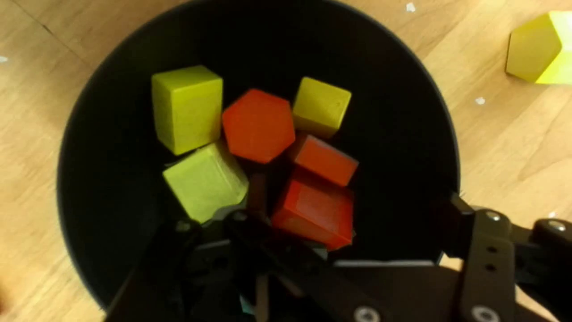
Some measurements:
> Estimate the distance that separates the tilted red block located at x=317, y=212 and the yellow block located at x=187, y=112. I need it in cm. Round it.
Around 8 cm, point to point.
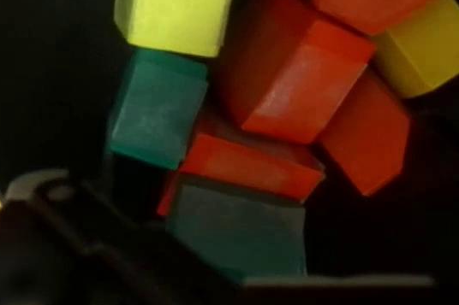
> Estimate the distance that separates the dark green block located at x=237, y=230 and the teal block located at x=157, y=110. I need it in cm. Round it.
Around 4 cm, point to point.
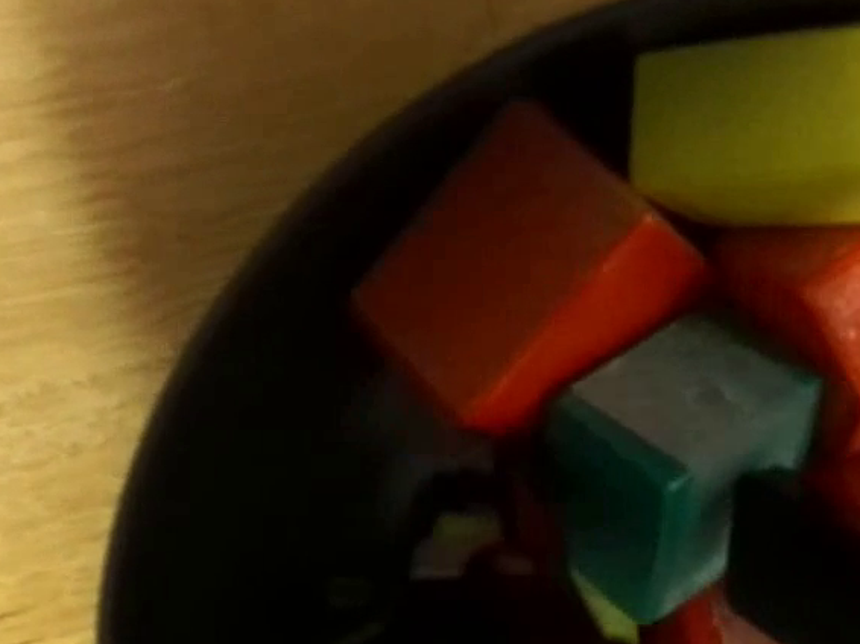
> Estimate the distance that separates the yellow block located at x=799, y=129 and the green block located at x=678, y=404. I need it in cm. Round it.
Around 4 cm, point to point.
